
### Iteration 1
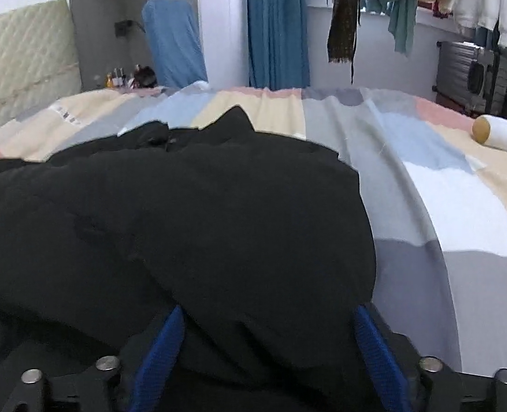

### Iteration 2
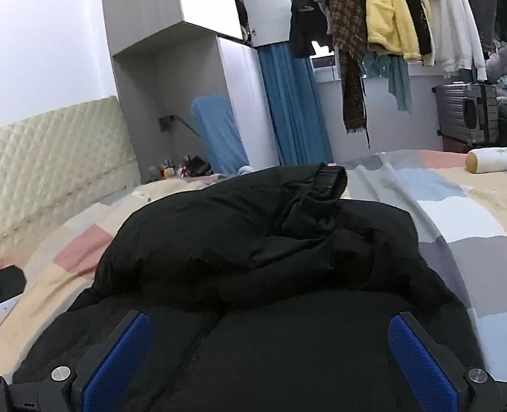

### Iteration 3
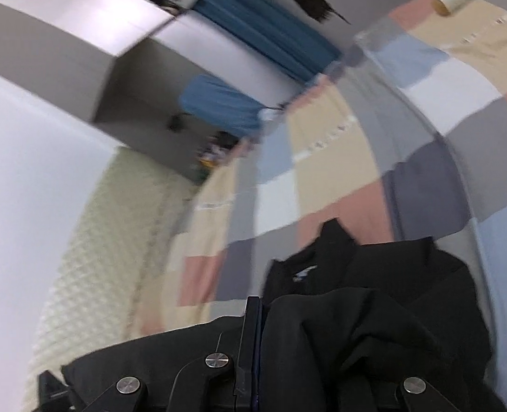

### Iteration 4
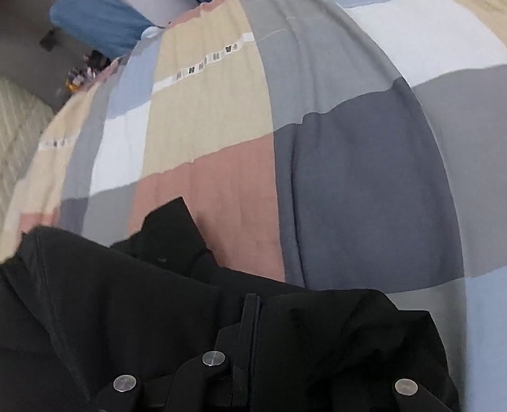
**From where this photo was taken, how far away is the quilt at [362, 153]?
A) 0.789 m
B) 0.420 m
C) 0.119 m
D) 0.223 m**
D

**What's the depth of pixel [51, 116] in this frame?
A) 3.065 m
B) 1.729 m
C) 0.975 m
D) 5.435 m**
C

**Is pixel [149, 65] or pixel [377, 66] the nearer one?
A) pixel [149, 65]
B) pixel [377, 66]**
B

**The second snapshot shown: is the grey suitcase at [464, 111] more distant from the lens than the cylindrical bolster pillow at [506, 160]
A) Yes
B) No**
A

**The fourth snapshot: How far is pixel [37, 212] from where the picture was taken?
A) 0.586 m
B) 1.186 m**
A

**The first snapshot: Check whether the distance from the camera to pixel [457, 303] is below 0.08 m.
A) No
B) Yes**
A

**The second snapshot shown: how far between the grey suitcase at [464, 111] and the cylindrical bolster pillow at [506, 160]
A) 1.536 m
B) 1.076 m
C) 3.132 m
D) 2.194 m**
B

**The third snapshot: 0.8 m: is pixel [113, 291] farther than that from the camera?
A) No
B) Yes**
B

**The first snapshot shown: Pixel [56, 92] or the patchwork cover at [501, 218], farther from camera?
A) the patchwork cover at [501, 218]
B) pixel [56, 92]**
B

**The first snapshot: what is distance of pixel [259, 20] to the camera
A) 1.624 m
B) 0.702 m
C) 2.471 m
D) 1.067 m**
A

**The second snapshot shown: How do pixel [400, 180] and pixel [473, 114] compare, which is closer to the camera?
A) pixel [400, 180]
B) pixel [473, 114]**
A

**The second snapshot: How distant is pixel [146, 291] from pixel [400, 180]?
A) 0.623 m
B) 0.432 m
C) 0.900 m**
A

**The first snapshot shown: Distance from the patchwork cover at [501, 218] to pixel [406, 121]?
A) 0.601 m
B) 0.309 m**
B

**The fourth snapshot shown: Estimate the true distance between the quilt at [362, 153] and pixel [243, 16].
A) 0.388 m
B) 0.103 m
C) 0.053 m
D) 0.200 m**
A

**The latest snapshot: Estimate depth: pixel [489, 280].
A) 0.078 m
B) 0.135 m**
B

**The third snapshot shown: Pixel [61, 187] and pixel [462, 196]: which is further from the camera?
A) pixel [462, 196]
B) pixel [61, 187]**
B

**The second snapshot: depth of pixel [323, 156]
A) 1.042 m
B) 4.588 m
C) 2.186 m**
C

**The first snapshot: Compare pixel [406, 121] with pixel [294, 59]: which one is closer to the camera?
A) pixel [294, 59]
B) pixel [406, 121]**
B

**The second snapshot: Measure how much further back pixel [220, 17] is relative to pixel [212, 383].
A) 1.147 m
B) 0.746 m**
A

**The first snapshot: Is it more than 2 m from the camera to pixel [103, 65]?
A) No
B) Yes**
A

